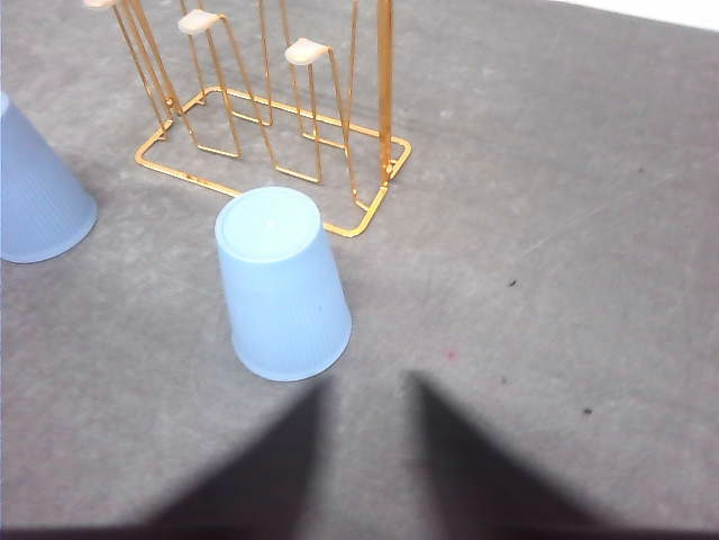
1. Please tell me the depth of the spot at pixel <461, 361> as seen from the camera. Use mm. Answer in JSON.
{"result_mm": 340}
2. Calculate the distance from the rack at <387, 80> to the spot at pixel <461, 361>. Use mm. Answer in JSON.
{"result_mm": 202}
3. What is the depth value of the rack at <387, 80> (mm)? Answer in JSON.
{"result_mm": 358}
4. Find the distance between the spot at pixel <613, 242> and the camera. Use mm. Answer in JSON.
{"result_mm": 401}
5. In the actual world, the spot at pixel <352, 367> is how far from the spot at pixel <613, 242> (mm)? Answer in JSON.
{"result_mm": 230}
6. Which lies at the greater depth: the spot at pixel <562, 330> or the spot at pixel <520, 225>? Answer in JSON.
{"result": "spot at pixel <520, 225>"}
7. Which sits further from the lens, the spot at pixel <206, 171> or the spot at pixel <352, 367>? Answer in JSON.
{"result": "spot at pixel <206, 171>"}
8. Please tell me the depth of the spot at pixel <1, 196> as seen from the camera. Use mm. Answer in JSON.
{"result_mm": 351}
